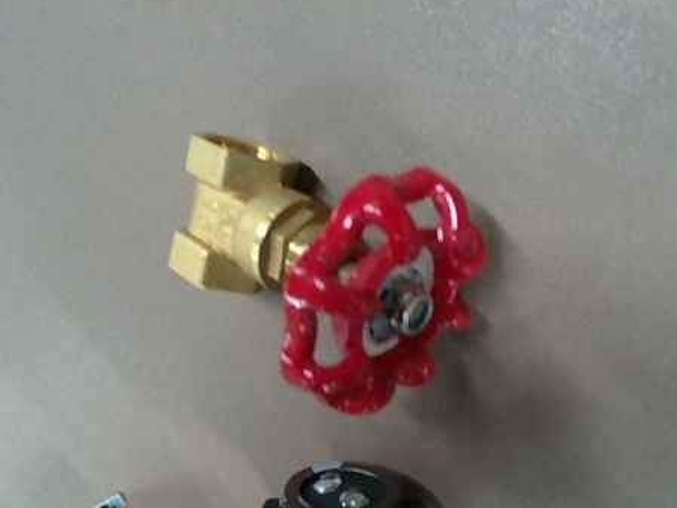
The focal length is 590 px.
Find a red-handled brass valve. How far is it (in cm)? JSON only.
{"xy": [255, 235], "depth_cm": 12.8}
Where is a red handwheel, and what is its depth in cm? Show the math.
Location: (389, 296)
Edges: (314, 391), (456, 187)
Size in pixels = sqrt((456 - 314)^2 + (391 - 187)^2) = 249 px
Real size ≈ 4.6 cm
Distance from the camera = focal length * real size / size in pixels = 590 * 4.6 / 249 = 10.9 cm
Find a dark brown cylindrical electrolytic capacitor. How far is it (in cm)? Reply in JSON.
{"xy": [341, 507], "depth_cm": 14.1}
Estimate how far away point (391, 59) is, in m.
0.133
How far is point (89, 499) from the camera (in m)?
0.216
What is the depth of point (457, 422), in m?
0.148
